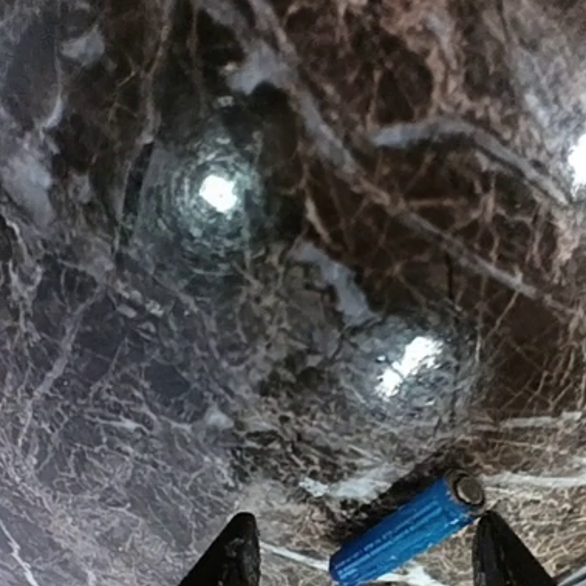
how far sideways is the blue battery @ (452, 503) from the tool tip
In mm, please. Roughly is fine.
right: 16
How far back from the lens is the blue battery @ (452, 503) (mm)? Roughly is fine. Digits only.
90
